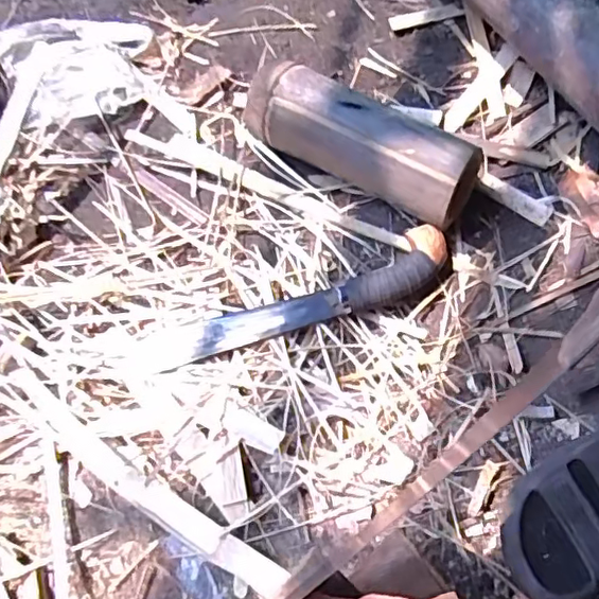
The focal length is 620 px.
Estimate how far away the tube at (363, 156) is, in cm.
68.0
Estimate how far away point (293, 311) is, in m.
0.61
